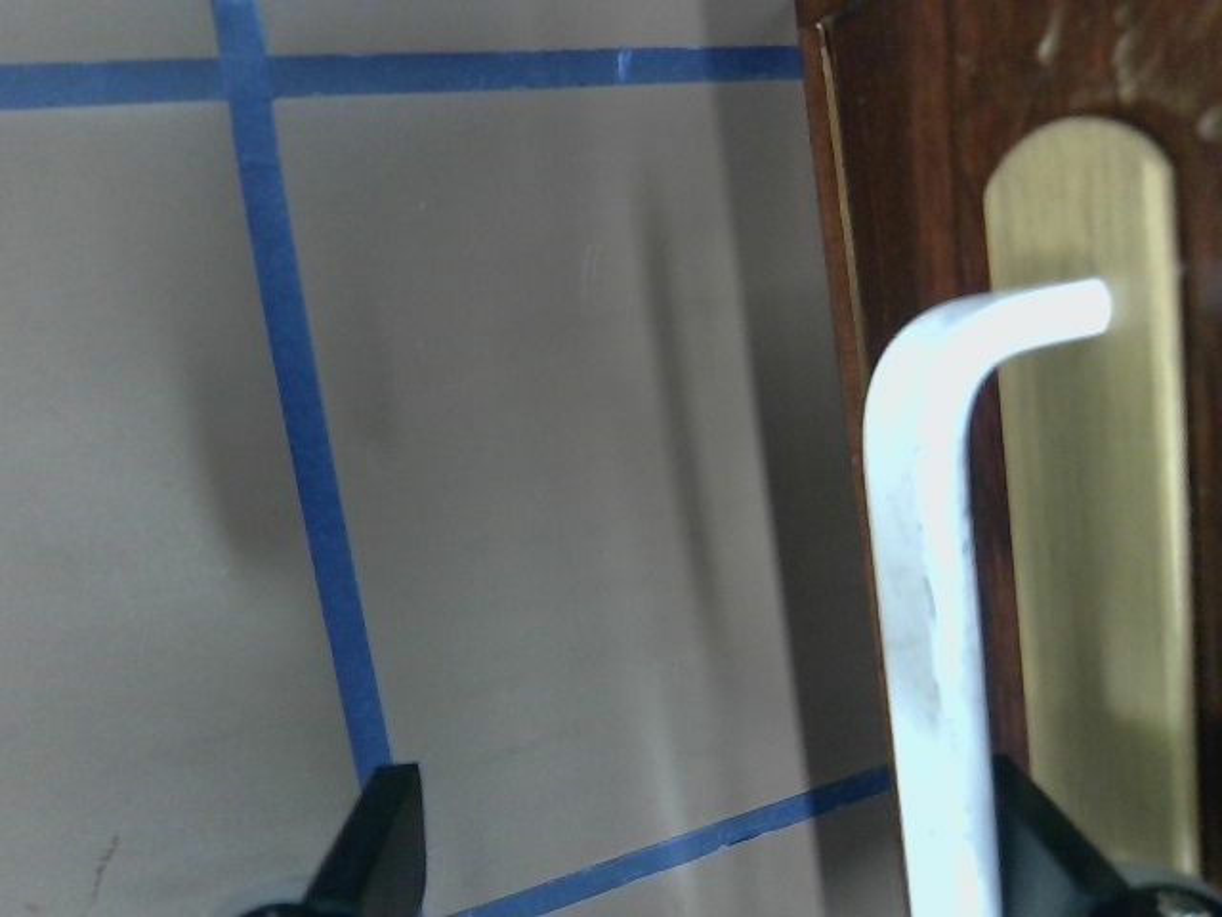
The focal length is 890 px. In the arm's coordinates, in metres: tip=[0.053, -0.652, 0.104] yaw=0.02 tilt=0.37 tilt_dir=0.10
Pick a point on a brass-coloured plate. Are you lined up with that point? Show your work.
Brass-coloured plate: at (1079, 201)
Going straight down, the gripper lands at: (530, 631)
Error right in the image ≈ 0.060 m
Error up in the image ≈ 0.099 m
Image right, in the arm's axes = (cos(yaw), sin(yaw)) = (cos(0.02), sin(0.02)) = (1.000, 0.020)
Image up, in the arm's axes = (-sin(yaw), cos(yaw)) = (-0.020, 1.000)
Move = error right * image right + error up * image up = 0.060 * (1.000, 0.020) + 0.099 * (-0.020, 1.000) = (0.058, 0.100) m
New position = tip + move = (0.053, -0.652) + (0.058, 0.100) = (0.111, -0.552) m
Distance to move = sqrt(0.058^2 + 0.100^2) = 0.116 m
Lined up (within 0.02 m)? 0.116 >= 0.02, so no
